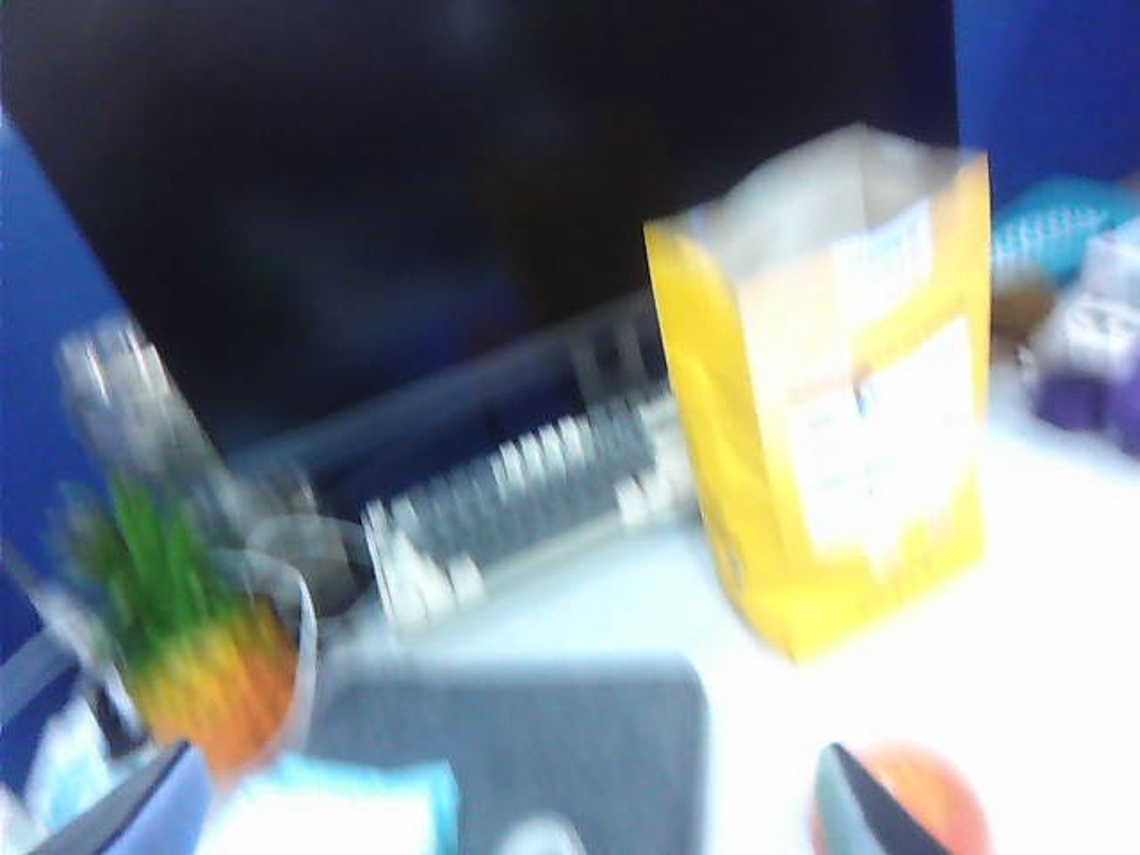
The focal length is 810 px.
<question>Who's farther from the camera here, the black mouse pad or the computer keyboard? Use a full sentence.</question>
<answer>Checking the black mouse pad against the computer keyboard, the farther from the camera turns out to be the computer keyboard.</answer>
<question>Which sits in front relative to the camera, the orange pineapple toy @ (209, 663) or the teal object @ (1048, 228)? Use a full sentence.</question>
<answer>In this photo, of the orange pineapple toy @ (209, 663) and the teal object @ (1048, 228), the one closer to the camera is the orange pineapple toy.</answer>
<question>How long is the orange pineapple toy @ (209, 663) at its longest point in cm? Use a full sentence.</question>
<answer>The physical length of the orange pineapple toy @ (209, 663) comes to roughly 20 centimeters.</answer>
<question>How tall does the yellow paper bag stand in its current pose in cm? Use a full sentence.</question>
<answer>In this pose, the height of the yellow paper bag is 27 centimeters.</answer>
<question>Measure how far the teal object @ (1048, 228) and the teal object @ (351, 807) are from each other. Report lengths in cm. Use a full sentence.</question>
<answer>The vector from the teal object @ (1048, 228) to the teal object @ (351, 807) has a length of 75 centimeters.</answer>
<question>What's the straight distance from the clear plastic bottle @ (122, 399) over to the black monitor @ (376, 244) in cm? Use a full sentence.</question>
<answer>As the crow flies, the clear plastic bottle @ (122, 399) to the black monitor @ (376, 244) is 20 centimeters.</answer>
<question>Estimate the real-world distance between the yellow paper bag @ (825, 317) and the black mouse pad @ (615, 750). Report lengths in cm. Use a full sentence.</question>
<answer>As the crow flies, the yellow paper bag @ (825, 317) to the black mouse pad @ (615, 750) is 27 centimeters.</answer>
